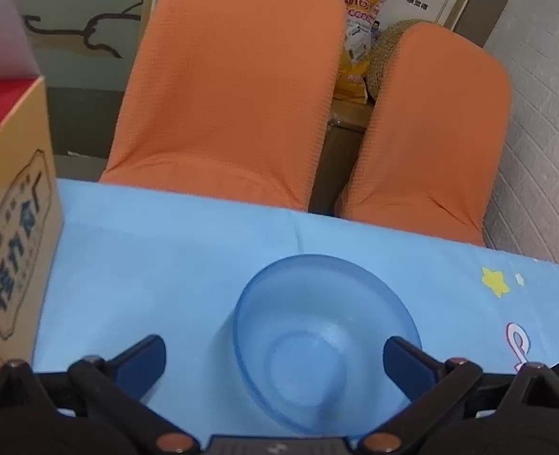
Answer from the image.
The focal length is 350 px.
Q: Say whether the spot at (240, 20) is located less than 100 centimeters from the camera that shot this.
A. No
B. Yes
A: B.
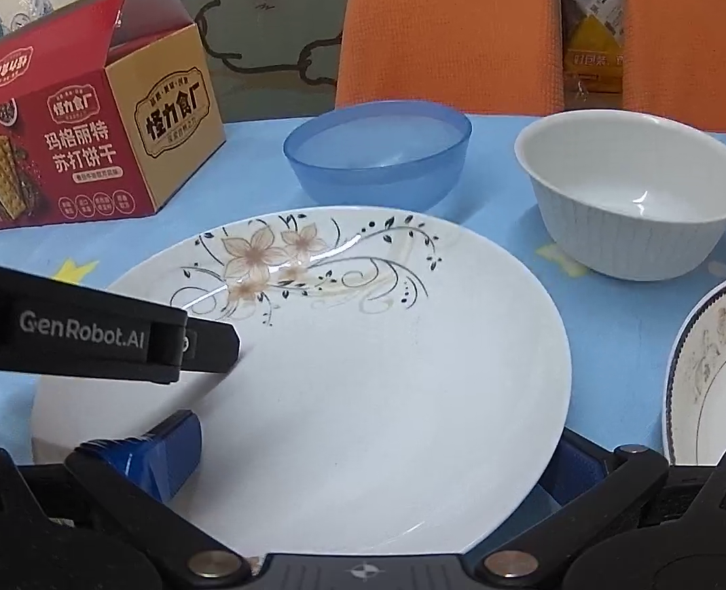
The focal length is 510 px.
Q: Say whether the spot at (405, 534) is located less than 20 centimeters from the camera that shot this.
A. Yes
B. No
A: A.
